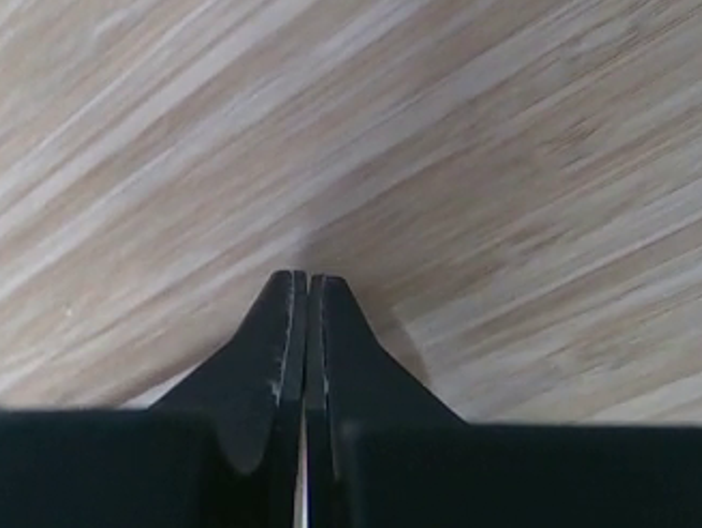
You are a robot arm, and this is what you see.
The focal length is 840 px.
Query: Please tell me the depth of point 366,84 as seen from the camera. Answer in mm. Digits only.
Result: 141
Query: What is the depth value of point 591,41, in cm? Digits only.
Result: 12.6
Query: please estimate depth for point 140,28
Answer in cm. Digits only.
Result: 15.1
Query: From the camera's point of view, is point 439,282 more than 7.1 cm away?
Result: yep
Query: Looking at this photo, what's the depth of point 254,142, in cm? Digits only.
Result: 15.1
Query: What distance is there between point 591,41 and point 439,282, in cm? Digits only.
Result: 4.8
